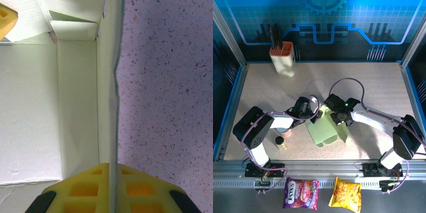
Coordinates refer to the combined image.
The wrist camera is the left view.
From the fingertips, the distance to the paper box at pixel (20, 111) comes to 0.12 m.
